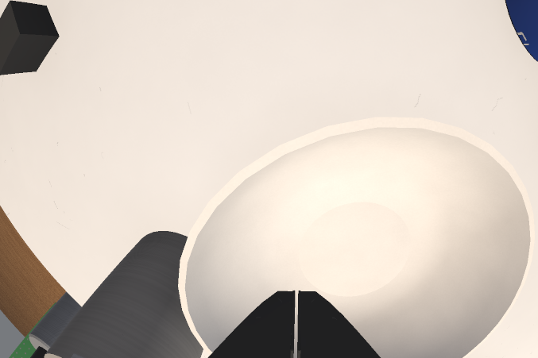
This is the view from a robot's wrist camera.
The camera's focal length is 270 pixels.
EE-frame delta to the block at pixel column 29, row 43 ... Left by 0.158 meters, up by 0.120 meters and forward by 0.037 meters.
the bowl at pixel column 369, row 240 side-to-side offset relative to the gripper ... Right by 0.040 meters.
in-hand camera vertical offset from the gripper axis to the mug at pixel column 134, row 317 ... Down by 0.010 meters.
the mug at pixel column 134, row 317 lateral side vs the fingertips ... Left.
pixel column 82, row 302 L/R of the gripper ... Left.
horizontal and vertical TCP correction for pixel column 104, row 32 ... Left by 0.110 meters and up by 0.114 meters.
